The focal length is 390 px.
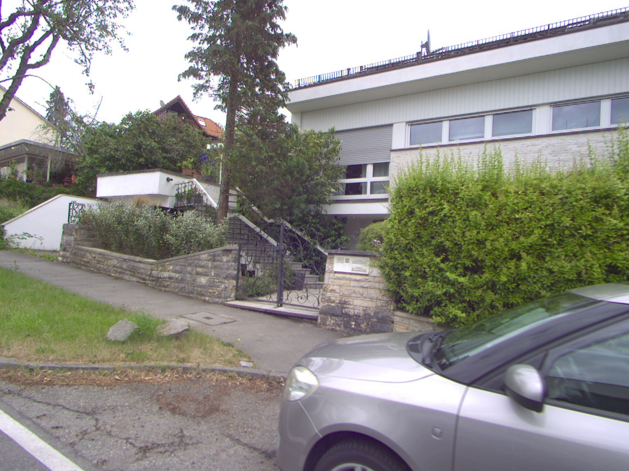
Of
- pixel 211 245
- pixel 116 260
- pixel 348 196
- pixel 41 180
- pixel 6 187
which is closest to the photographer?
pixel 211 245

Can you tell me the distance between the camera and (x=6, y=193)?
22.2 m

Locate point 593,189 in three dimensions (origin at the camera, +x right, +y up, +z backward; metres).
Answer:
(3.10, 0.49, -4.34)

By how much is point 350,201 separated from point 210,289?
241 inches

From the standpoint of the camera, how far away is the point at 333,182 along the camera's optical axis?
12666 mm

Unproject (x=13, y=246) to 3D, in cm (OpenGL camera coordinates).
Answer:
(-1025, -35, -1318)

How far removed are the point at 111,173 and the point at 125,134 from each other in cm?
222

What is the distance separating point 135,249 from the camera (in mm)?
10168

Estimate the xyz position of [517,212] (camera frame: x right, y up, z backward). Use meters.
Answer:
(2.49, 0.27, -4.77)

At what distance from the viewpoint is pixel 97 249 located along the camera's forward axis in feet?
35.0

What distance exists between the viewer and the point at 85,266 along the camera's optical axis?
10.3 metres

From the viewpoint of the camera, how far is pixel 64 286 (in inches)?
289

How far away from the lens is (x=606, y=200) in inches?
169

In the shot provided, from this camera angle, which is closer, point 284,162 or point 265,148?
point 265,148

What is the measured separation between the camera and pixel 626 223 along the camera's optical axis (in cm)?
410

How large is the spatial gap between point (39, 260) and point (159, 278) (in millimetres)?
4905

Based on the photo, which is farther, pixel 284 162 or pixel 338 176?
pixel 338 176

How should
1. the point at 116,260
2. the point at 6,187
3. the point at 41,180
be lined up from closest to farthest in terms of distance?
the point at 116,260 < the point at 6,187 < the point at 41,180

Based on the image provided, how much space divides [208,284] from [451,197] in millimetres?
5067

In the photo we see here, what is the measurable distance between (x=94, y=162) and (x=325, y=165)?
1258 cm

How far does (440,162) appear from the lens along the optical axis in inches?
212

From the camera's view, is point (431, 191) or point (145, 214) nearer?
point (431, 191)

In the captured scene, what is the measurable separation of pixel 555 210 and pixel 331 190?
284 inches
